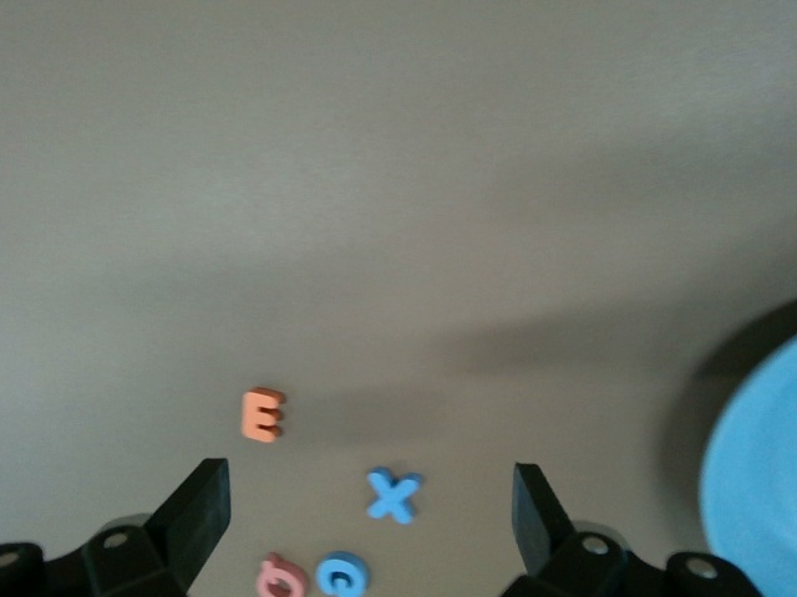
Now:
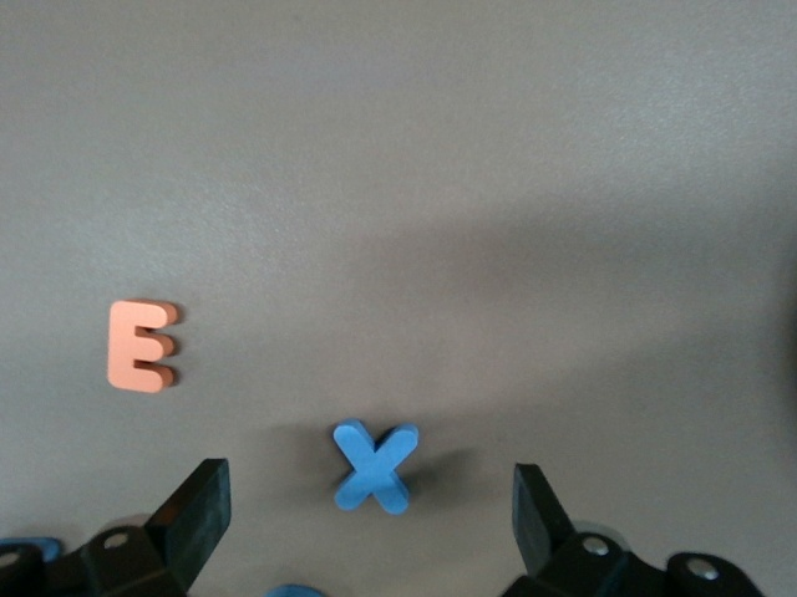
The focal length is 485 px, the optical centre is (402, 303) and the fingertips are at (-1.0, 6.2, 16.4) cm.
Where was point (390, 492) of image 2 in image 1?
[400, 511]
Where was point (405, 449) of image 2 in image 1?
[410, 490]
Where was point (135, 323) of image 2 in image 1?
[257, 405]
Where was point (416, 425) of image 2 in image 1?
[420, 475]
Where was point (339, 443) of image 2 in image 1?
[369, 481]
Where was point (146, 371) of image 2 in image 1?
[263, 430]
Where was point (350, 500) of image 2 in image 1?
[376, 513]
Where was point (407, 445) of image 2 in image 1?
[412, 487]
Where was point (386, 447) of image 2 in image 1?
[399, 487]
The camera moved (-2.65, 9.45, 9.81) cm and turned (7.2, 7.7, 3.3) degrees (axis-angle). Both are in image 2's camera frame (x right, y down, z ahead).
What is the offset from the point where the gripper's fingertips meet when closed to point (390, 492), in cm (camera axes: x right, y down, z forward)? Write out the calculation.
Match in image 1: (400, 511)
Lens distortion: small
Corrected for the turn = (400, 511) rotated by (-7.2, -7.7, -3.3) degrees = (347, 592)
Disparity in y = 592 − 492 = 100 px
Pixels from centre = 592 − 303 = 289 px
Depth = (focal length × move down − pixels from centre × move ahead) ÷ disparity = (485 × 9.45 − 289 × 9.81) ÷ 100 = (4583.25 − 2835.09) ÷ 100 = 1748.16 ÷ 100 = 17.5 cm
Right of the camera = (x − centre x) × depth ÷ focal length = (390 − 402) × 17.5 ÷ 485 = -0.4 cm
Down from the camera = (y − centre y) × depth ÷ focal length = (492 − 303) × 17.5 ÷ 485 = 6.8 cm
Offset = (right, down, depth) − fingertips = (-0.4, 6.8, 17.5) − (-1.0, 6.2, 16.4) = (0.6, 0.6, 1.1) cm
Between the fingers? maybe
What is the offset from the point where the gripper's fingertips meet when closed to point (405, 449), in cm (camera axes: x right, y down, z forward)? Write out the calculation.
Match in image 1: (410, 490)
Lens distortion: small
Corrected for the turn = (410, 490) rotated by (-7.2, -7.7, -3.3) degrees = (356, 566)
Disparity in y = 566 − 449 = 117 px
Pixels from centre = 566 − 303 = 263 px
Depth = (focal length × move down − pixels from centre × move ahead) ÷ disparity = (485 × 9.45 − 263 × 9.81) ÷ 117 = (4583.25 − 2580.03) ÷ 117 = 2003.22 ÷ 117 = 17.1 cm
Right of the camera = (x − centre x) × depth ÷ focal length = (405 − 402) × 17.1 ÷ 485 = 0.1 cm
Down from the camera = (y − centre y) × depth ÷ focal length = (449 − 303) × 17.1 ÷ 485 = 5.1 cm
Offset = (right, down, depth) − fingertips = (0.1, 5.1, 17.1) − (-1.0, 6.2, 16.4) = (1.1, -1.1, 0.7) cm
Between the fingers? maybe
